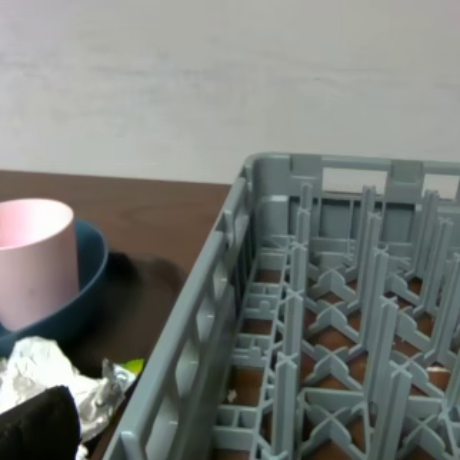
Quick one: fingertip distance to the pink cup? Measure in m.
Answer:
My estimate: 0.325m.
